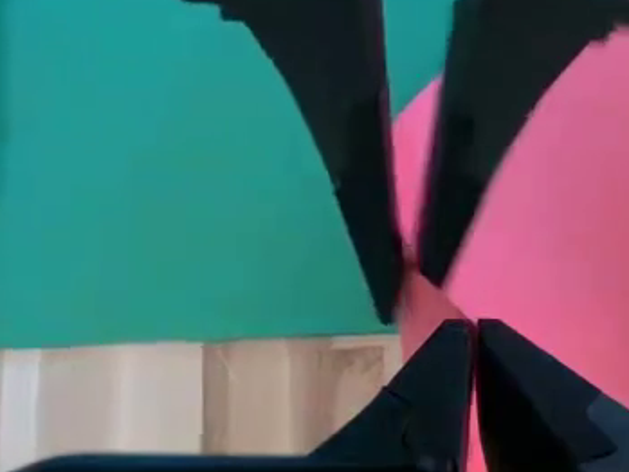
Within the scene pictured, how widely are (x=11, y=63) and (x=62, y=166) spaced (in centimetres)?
7.4

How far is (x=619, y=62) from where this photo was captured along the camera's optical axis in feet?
0.815

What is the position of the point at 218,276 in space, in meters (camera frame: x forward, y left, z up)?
(0.294, 0.044, -0.020)

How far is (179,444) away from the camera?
28.4cm

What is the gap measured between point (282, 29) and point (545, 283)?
0.180 meters

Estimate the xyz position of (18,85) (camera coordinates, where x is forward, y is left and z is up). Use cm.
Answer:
(35.7, 16.0, 8.3)

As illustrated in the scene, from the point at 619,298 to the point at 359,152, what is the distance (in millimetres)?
169

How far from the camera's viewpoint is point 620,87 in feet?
0.806

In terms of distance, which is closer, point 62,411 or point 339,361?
point 339,361

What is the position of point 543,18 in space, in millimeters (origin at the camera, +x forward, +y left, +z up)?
(92, -38, 36)

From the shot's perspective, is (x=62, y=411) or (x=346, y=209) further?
(x=62, y=411)

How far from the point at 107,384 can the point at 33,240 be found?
0.088 m

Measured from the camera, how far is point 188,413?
0.936 feet

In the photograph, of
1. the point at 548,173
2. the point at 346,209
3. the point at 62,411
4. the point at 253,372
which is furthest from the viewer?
the point at 62,411

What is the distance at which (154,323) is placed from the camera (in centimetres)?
30.0

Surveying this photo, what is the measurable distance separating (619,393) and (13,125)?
1.109ft

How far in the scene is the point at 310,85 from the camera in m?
0.109

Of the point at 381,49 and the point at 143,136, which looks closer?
the point at 381,49

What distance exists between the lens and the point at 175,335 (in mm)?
295

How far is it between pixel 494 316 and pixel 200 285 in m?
0.142

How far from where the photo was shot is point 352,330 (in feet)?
0.873

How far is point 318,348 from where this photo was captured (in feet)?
0.888

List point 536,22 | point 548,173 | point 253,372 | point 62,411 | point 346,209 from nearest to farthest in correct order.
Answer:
point 536,22 < point 346,209 < point 548,173 < point 253,372 < point 62,411
